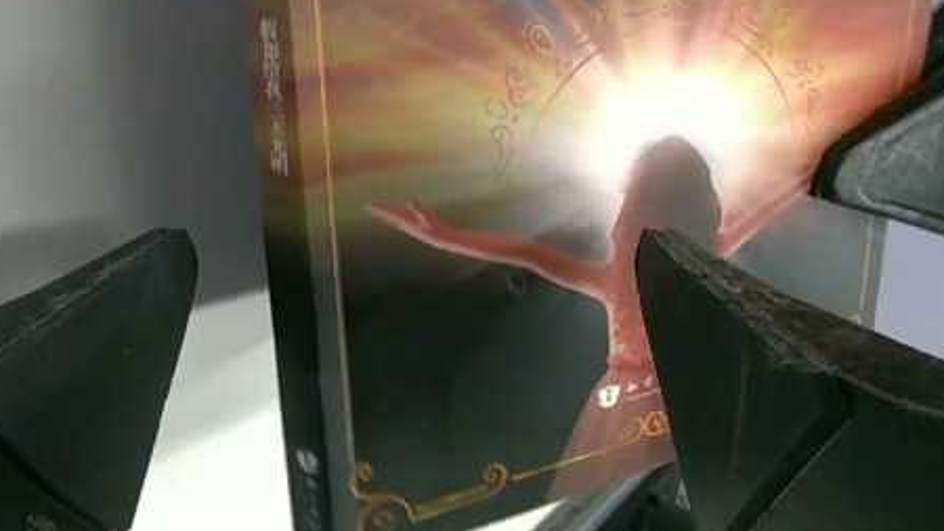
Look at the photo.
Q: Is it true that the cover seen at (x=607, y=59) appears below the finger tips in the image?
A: No
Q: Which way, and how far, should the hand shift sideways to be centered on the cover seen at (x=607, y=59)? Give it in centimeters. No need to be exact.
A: 4 cm to the right
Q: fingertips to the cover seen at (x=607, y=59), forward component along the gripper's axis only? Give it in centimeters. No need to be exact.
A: Around 3 cm
